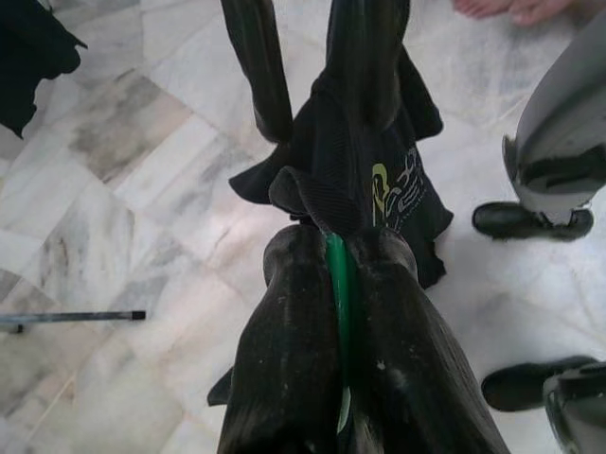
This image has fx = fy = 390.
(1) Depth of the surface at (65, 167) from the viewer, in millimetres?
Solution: It's roughly 1097 millimetres from the lens.
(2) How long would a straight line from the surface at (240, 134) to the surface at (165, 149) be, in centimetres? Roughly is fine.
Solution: Around 22 centimetres.
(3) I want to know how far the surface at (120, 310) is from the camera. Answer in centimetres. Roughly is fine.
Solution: Maybe 93 centimetres.
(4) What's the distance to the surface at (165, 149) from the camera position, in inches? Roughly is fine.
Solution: Maybe 40 inches.
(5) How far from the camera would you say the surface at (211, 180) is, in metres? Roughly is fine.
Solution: It's roughly 0.94 metres from the lens.
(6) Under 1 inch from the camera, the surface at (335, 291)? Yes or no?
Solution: No.
